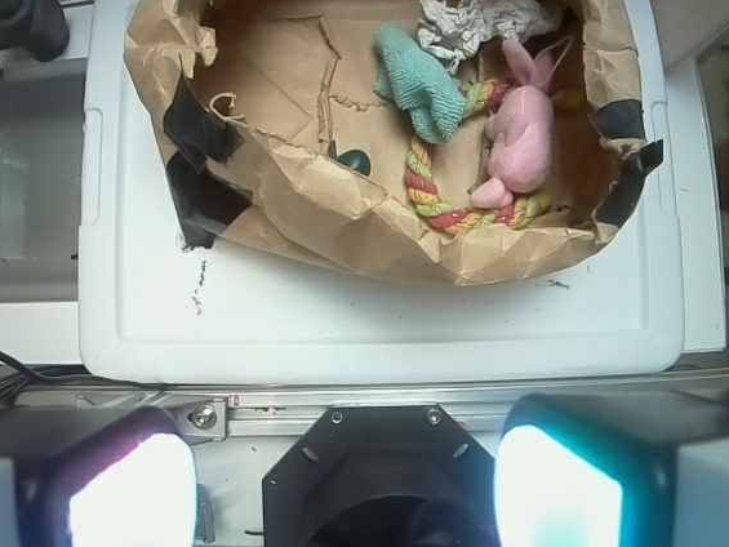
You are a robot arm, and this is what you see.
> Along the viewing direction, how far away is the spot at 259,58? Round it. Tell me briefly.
It's roughly 10 inches from the lens.
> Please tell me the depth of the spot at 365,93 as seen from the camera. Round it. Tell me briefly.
Roughly 10 inches from the viewpoint.
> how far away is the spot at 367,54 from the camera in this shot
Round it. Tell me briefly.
Estimated at 10 inches.
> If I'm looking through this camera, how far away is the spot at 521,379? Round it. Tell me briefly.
The depth is 10 inches.
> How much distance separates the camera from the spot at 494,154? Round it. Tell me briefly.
10 inches.
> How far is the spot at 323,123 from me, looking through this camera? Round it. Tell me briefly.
Estimated at 10 inches.
